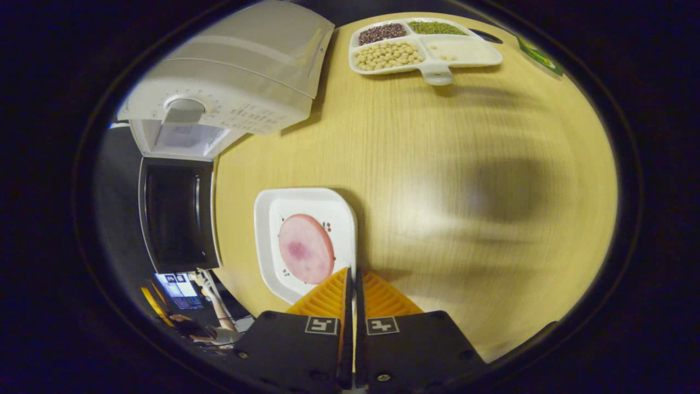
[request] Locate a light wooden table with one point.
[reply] (437, 164)
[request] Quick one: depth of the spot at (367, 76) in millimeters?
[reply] 134 mm
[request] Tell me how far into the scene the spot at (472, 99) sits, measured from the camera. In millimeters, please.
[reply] 88 mm
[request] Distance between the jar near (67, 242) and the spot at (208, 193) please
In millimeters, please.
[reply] I can't tell, because I don't see any jar.
